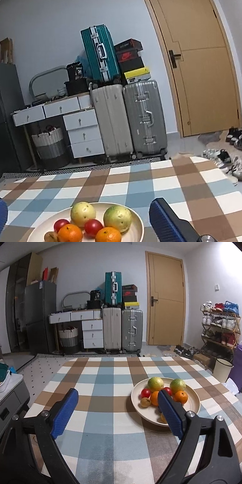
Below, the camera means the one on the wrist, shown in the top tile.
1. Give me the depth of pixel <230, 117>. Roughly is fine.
Close to 2.6 m.
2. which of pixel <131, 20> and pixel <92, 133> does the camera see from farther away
pixel <131, 20>
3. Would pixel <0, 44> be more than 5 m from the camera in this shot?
no
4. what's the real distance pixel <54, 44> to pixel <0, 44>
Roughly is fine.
I'd say 0.9 m.
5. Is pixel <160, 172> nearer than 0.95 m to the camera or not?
yes
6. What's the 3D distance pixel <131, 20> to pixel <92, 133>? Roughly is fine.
That's roughly 1.6 m.
